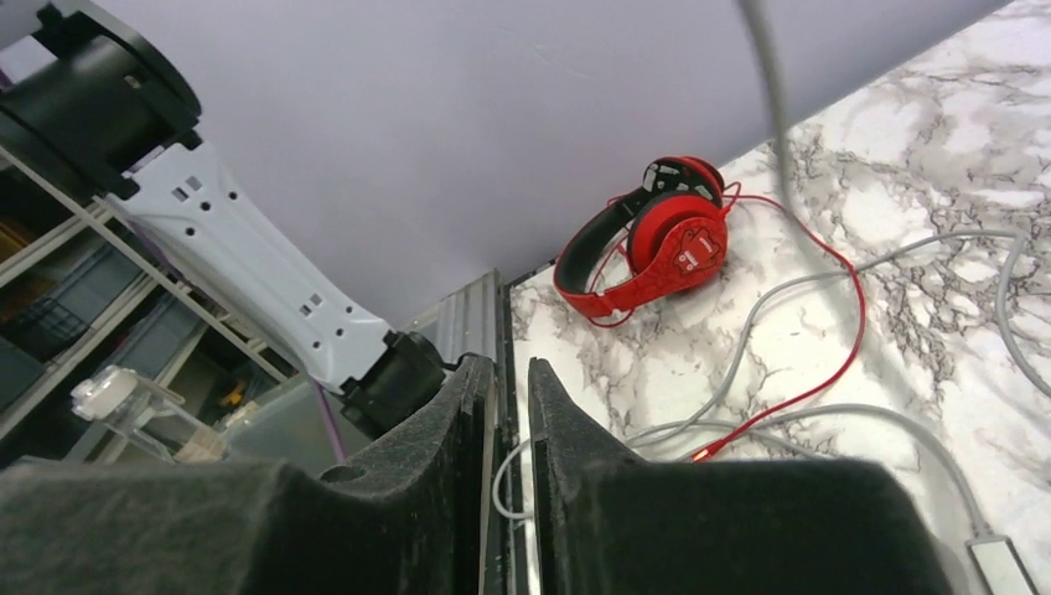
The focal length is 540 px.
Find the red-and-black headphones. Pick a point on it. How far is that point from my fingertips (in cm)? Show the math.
Where the fingertips would meet: at (509, 369), depth ≈ 14.9 cm
Red-and-black headphones: at (677, 234), depth ≈ 44.6 cm
Forward = object depth - fingertip depth = 44.6 - 14.9 = 29.7 cm
Right of the fingertips ≈ 12.9 cm
Down from the fingertips ≈ -7.4 cm
Distance = √(forward² + right² + down²) = √(29.7² + 12.9² + (-7.4)²) = 33.2 cm
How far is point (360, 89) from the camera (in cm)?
60.3
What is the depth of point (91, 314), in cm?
200.7
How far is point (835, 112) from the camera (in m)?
0.568
